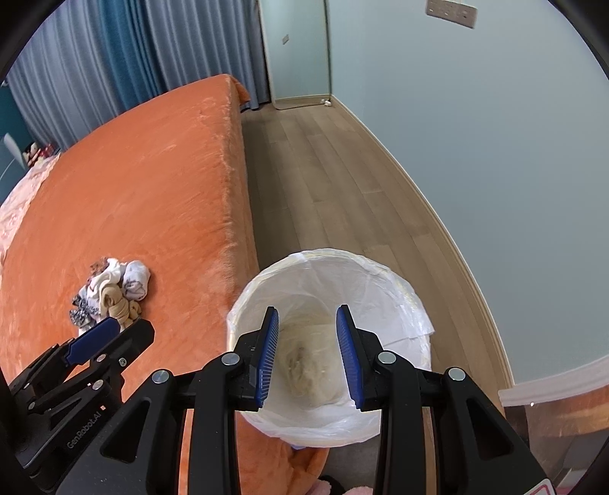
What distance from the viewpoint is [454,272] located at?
34.31 inches

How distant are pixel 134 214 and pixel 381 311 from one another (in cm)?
55.5

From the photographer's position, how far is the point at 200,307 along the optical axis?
326 millimetres

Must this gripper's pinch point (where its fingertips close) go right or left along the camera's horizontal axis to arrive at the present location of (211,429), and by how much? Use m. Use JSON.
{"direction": "left", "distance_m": 0.026}

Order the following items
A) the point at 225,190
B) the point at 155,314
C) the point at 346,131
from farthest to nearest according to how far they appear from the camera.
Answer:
the point at 346,131 → the point at 225,190 → the point at 155,314

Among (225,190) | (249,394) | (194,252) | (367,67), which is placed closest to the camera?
(249,394)

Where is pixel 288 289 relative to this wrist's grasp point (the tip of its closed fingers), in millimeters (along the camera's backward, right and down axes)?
(-211, -27, 12)

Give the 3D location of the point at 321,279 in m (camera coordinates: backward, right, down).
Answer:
(-0.352, 0.023, 0.035)

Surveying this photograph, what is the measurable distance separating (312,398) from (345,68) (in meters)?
1.833

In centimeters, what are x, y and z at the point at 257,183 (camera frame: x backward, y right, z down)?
(-116.5, -25.1, -37.2)

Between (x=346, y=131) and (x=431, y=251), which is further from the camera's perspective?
(x=346, y=131)

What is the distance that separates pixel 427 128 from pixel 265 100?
4.671ft

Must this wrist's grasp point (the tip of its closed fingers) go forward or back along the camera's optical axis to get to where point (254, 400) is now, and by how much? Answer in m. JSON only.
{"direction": "back", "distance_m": 0.067}

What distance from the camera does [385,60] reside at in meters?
0.840

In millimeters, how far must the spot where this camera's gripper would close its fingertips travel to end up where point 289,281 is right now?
201

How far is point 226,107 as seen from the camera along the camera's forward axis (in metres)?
0.739

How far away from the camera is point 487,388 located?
601 millimetres

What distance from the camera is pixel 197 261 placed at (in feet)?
1.208

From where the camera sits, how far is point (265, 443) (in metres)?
0.249

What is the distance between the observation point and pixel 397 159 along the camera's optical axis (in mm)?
1125

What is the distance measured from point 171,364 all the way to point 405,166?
122.6cm

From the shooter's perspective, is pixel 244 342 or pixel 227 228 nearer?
pixel 244 342

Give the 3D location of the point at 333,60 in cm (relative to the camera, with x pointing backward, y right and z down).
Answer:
(-137.1, 21.3, -152.4)

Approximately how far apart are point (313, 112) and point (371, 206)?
1.062 metres

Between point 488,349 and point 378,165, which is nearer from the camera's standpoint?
point 488,349

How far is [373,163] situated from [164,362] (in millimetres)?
1321

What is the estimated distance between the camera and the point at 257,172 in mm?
1216
